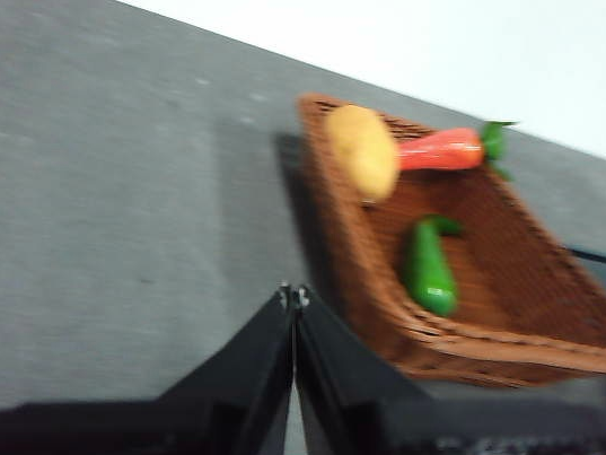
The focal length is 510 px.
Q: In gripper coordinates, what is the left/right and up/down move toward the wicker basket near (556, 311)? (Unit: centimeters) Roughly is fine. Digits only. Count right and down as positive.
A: [18, 13]
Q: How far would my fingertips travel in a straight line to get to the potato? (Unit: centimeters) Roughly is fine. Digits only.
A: 28
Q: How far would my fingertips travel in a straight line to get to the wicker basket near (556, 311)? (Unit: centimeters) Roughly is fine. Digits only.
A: 30
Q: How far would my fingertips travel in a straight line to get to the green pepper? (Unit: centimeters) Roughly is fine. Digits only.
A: 23
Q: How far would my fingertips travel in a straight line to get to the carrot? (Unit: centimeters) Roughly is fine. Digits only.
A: 37
